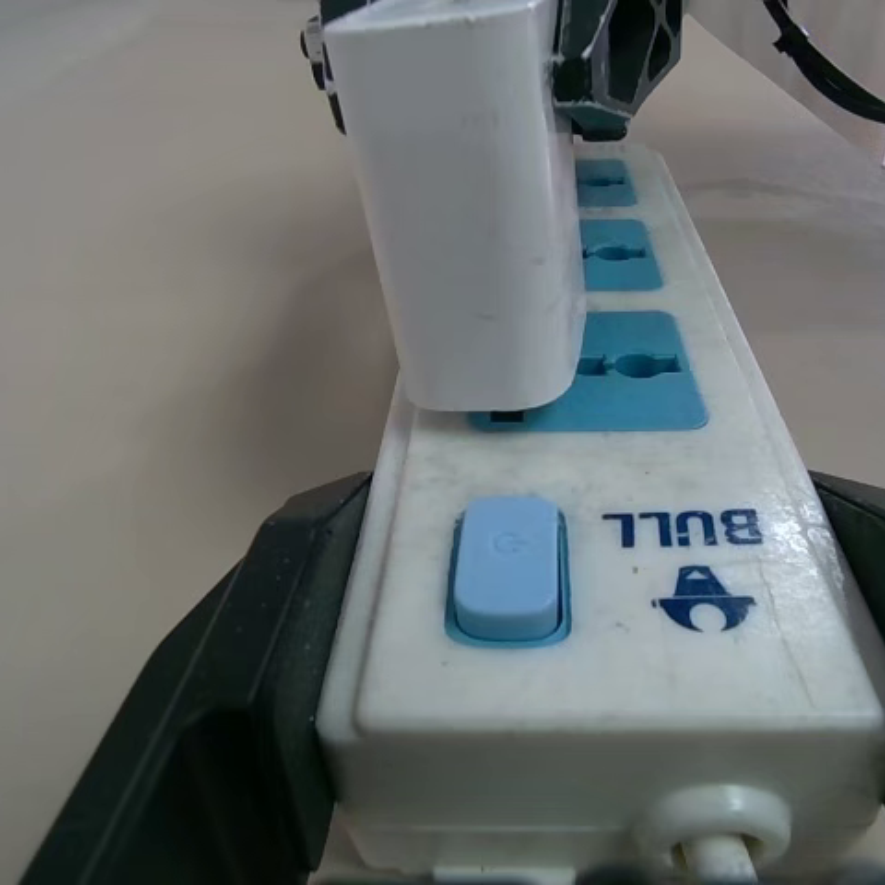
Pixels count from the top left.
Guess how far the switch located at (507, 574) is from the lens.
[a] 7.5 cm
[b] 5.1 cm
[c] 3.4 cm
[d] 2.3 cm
a
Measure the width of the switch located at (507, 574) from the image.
1.2 cm
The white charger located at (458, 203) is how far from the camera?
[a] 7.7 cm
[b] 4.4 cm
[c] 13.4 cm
a
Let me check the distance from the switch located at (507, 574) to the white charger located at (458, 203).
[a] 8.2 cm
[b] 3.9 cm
b
